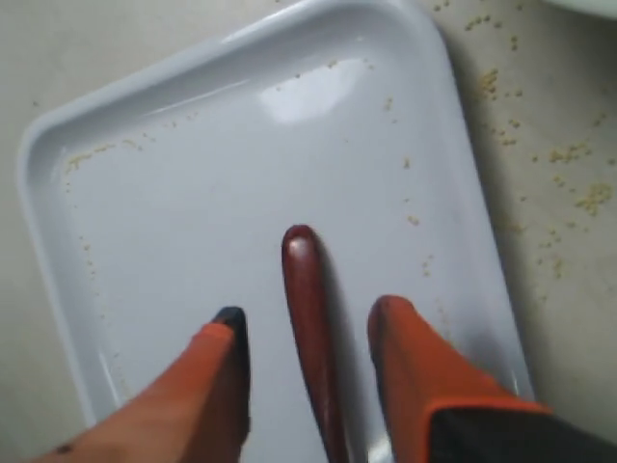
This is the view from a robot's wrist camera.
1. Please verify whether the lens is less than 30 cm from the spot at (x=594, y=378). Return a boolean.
True
